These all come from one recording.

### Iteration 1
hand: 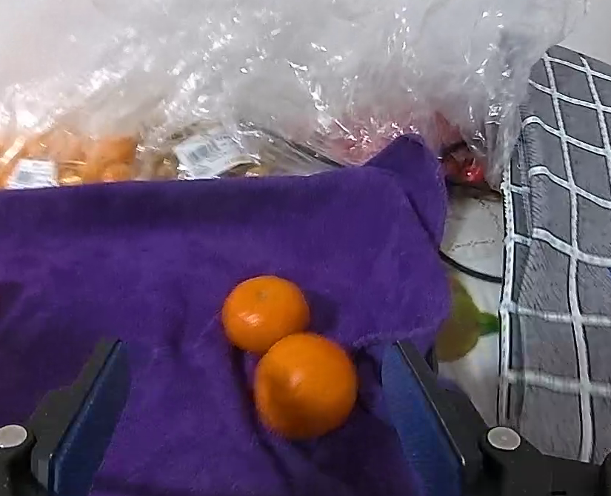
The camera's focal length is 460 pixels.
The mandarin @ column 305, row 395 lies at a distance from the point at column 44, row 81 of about 36 cm.
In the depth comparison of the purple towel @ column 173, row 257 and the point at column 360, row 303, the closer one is the point at column 360, row 303.

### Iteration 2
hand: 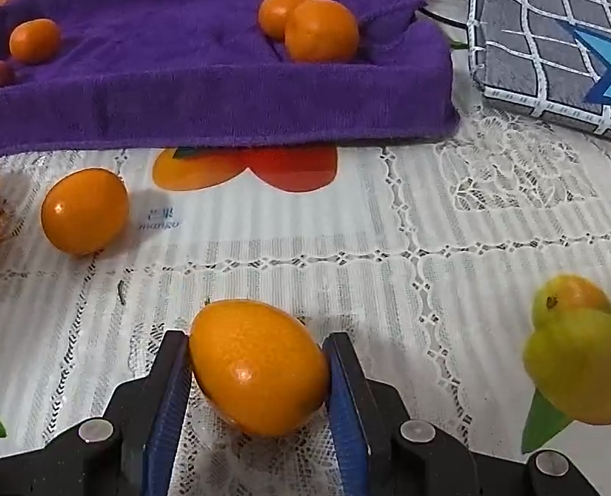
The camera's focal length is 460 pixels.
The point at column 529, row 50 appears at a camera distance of 23 cm.
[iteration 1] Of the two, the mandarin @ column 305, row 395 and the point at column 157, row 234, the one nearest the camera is the mandarin @ column 305, row 395.
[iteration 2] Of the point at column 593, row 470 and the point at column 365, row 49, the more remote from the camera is the point at column 365, row 49.
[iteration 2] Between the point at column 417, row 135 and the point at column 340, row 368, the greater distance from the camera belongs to the point at column 417, row 135.
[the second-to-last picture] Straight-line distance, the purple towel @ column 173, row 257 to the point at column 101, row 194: 7 cm.
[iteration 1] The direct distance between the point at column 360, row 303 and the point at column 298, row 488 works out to 10 cm.
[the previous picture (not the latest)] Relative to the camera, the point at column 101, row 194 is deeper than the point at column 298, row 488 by 13 cm.
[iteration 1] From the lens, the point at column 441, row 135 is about 29 cm away.
